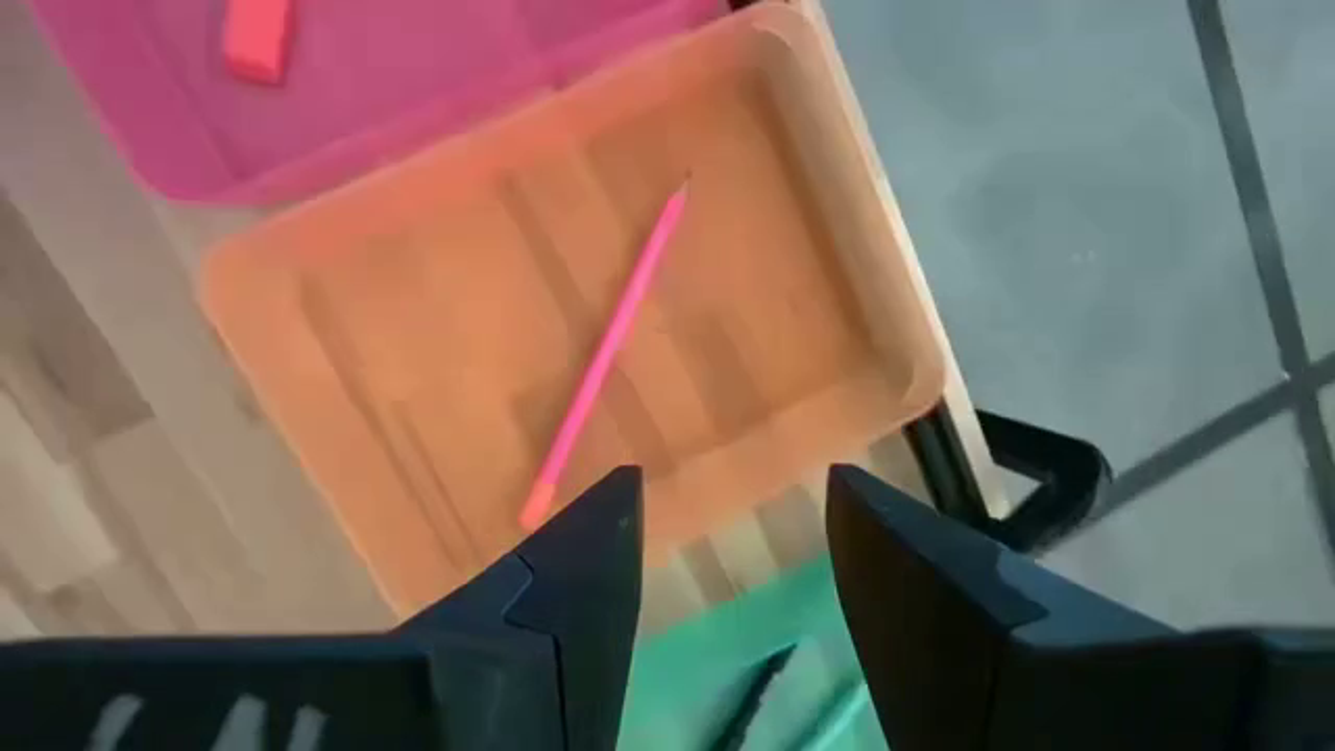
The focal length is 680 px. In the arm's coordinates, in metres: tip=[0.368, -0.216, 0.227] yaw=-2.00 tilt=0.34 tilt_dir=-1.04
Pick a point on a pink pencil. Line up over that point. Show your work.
Pink pencil: pixel (587, 395)
Where the gripper would land: (608, 378)
Error right in the image ≈ -0.011 m
Error up in the image ≈ -0.008 m
Image right, in the arm's axes = (cos(yaw), sin(yaw)) = (cos(-2.00), sin(-2.00)) = (-0.416, -0.909)
Image up, in the arm's axes = (-sin(yaw), cos(yaw)) = (0.909, -0.416)
Move = error right × image right + error up × image up = -0.011 × (-0.416, -0.909) + (-0.008) × (0.909, -0.416) = (-0.003, 0.013) m
New position = tip + move = (0.368, -0.216) + (-0.003, 0.013) = (0.365, -0.203) m
Length of the move = √((-0.003)² + 0.013²) = 0.013 m
Lined up before moving (within 0.02 m)? 0.013 < 0.02, so yes
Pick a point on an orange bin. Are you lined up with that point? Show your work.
Orange bin: pixel (409, 303)
Where the gripper would land: (608, 378)
Error right in the image ≈ -0.093 m
Error up in the image ≈ 0.037 m
Image right, in the arm's axes = (cos(yaw), sin(yaw)) = (cos(-2.00), sin(-2.00)) = (-0.416, -0.909)
Image up, in the arm's axes = (-sin(yaw), cos(yaw)) = (0.909, -0.416)
Move = error right × image right + error up × image up = -0.093 × (-0.416, -0.909) + 0.037 × (0.909, -0.416) = (0.072, 0.069) m
New position = tip + move = (0.368, -0.216) + (0.072, 0.069) = (0.440, -0.147) m
Length of the move = √(0.072² + 0.069²) = 0.100 m
Lined up (within 0.02 m)? 0.100 ≥ 0.02, so no
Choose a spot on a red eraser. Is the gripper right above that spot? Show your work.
Red eraser: pixel (253, 34)
Where the gripper would land: (608, 378)
Error right in the image ≈ -0.151 m
Error up in the image ≈ 0.150 m
Image right, in the arm's axes = (cos(yaw), sin(yaw)) = (cos(-2.00), sin(-2.00)) = (-0.416, -0.909)
Image up, in the arm's axes = (-sin(yaw), cos(yaw)) = (0.909, -0.416)
Move = error right × image right + error up × image up = -0.151 × (-0.416, -0.909) + 0.150 × (0.909, -0.416) = (0.199, 0.075) m
New position = tip + move = (0.368, -0.216) + (0.199, 0.075) = (0.567, -0.141) m
Length of the move = √(0.199² + 0.075²) = 0.213 m
Lined up (within 0.02 m)? 0.213 ≥ 0.02, so no
